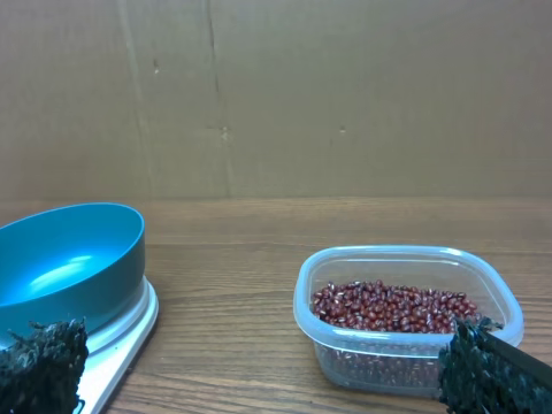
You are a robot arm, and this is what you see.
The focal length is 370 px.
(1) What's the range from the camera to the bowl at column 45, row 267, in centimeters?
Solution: About 39 cm.
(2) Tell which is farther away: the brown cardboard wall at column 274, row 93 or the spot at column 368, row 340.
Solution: The brown cardboard wall at column 274, row 93.
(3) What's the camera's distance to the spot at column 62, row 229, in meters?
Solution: About 0.40 m.
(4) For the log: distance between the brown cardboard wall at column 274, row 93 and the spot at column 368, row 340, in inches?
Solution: About 17 in.
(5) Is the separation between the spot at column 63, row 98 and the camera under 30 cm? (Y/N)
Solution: N.
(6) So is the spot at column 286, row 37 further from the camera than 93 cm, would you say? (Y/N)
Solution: N.
